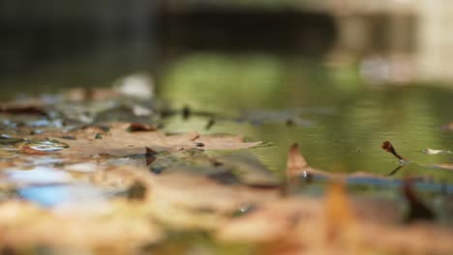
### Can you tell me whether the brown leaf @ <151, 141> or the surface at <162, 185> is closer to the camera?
the surface at <162, 185>

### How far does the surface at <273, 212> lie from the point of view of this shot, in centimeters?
62.1 cm

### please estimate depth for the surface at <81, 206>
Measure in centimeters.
64.7 cm

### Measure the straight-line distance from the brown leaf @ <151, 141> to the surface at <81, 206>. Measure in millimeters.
228 mm

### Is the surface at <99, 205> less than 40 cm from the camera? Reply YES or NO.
NO

